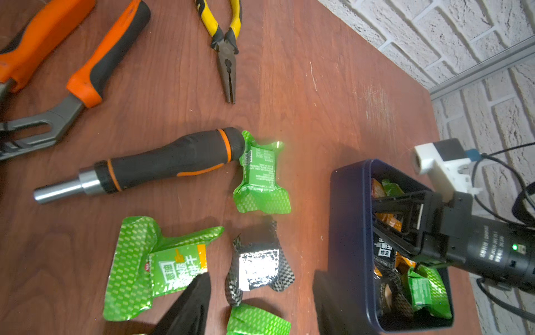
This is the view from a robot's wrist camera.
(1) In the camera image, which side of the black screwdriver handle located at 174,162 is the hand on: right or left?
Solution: right
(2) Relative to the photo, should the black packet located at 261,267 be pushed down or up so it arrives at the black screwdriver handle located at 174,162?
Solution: up
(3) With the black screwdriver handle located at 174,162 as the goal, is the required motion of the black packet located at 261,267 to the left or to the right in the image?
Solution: left
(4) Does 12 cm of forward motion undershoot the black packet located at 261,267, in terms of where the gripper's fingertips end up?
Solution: nope
